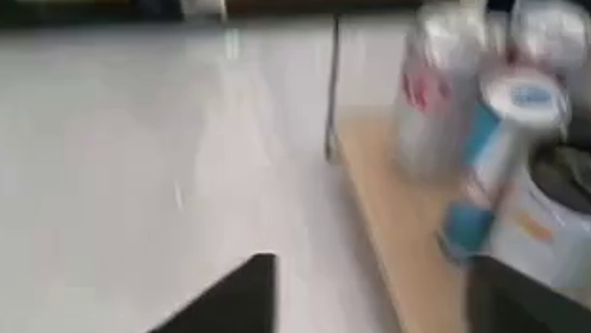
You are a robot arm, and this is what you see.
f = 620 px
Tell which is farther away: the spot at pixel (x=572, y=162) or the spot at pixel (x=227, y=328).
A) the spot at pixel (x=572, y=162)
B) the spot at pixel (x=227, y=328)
A
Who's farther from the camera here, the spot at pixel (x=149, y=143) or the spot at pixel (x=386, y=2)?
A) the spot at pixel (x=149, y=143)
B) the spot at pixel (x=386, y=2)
B
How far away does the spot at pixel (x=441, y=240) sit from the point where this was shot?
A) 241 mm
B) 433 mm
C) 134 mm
B
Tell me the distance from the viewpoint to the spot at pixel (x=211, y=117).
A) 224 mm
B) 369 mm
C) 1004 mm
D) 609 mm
D
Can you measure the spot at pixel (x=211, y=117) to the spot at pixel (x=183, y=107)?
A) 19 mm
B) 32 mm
B
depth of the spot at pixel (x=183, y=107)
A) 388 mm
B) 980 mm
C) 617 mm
C
